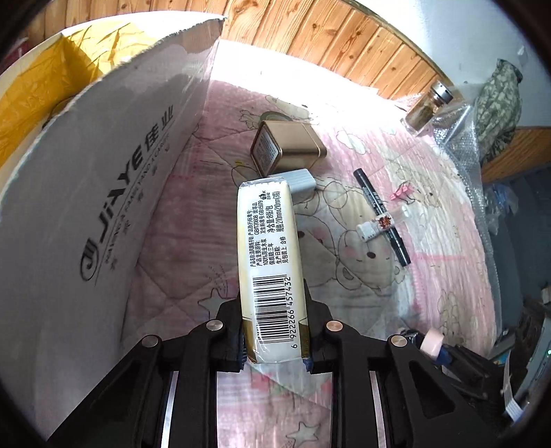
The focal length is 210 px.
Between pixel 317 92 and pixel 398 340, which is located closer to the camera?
pixel 398 340

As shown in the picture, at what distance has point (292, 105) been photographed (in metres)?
0.29

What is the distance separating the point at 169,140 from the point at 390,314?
256 millimetres

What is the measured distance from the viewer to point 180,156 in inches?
7.22

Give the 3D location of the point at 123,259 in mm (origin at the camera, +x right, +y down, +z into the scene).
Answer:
(-88, 20, 100)

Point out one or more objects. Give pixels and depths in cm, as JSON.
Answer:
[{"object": "gold tin", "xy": [287, 146], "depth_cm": 17.3}, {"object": "tissue pack", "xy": [270, 249], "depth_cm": 9.1}, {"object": "small grey box", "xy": [301, 181], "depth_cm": 18.3}, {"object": "tall cardboard box", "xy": [100, 192], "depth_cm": 6.0}]

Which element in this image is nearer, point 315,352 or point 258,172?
point 315,352

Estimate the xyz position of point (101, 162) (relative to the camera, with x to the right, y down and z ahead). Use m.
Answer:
(-0.061, -0.022, 0.055)

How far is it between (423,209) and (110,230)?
0.41 metres

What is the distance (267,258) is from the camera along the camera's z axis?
0.09 meters

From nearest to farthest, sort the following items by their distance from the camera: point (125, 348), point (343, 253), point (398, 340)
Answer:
point (398, 340) → point (125, 348) → point (343, 253)

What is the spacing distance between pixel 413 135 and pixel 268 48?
0.46 meters

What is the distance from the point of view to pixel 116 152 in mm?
63

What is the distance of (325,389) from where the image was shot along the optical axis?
13.4 cm

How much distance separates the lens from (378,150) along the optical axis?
1.084 feet

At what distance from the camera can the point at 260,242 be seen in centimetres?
9.2

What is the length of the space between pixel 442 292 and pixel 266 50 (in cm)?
62.0

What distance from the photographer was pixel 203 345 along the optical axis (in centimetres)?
6.4
